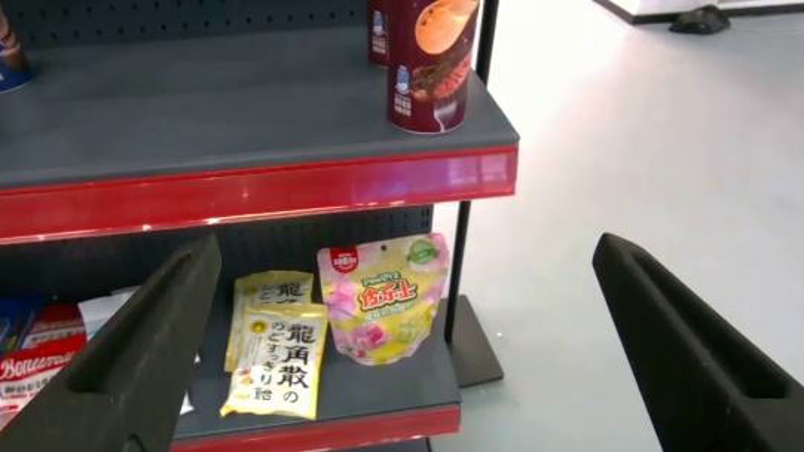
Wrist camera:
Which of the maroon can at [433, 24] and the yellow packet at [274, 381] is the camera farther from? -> yellow packet
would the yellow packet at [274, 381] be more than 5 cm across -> Yes
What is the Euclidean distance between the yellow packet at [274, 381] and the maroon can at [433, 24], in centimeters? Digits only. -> 52.6
